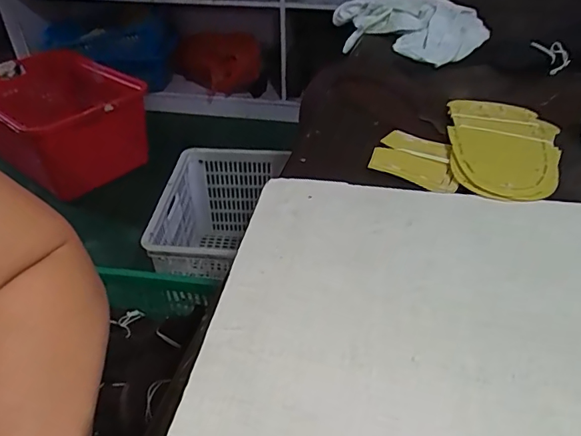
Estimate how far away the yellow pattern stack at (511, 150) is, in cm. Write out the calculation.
Edge pixels: (450, 151), (561, 151)
Physical span ~ 10.9 cm
Apparent span = 561 - 450 = 111 px
Focal length ~ 480 px
Depth = focal length * physical span / apparent span = 480 * 10.9 / 111 = 47.1 cm
